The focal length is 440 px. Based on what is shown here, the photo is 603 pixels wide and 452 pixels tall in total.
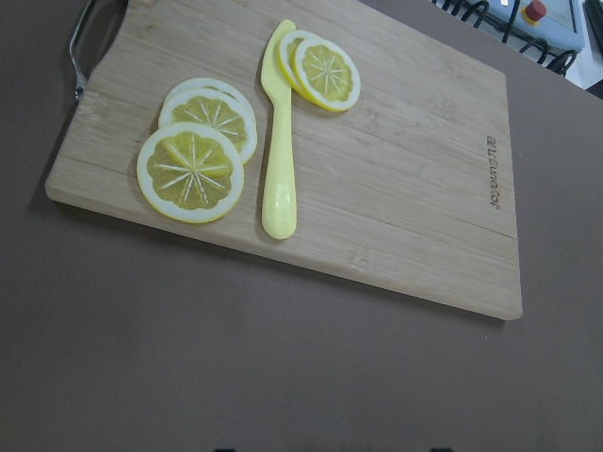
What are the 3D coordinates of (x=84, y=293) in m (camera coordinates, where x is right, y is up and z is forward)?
(-0.115, -0.034, 0.231)

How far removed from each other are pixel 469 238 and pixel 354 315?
0.114m

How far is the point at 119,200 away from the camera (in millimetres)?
236

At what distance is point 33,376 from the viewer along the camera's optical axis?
21.1 cm

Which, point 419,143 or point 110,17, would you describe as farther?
point 419,143

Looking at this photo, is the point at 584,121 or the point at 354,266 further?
the point at 584,121

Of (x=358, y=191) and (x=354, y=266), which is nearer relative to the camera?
(x=354, y=266)

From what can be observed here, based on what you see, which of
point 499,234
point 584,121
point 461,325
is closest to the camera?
point 461,325

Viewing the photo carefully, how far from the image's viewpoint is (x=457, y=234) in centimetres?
33.0

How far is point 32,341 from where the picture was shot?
0.215m

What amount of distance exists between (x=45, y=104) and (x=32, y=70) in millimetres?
23

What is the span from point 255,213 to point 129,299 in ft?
0.283

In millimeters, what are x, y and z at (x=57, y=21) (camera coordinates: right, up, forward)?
(-152, 129, 272)

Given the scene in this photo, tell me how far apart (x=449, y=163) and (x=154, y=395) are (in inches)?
10.63

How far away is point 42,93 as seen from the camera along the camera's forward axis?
0.832 ft

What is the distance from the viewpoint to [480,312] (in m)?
0.325

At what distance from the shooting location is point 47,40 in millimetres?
265

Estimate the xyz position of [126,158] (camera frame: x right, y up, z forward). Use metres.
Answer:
(-0.098, 0.039, 0.244)

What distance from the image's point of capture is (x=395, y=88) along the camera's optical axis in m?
0.354

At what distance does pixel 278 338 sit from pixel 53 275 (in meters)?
0.129

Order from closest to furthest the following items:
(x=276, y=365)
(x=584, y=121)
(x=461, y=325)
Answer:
(x=276, y=365), (x=461, y=325), (x=584, y=121)

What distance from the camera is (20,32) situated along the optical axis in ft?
0.853
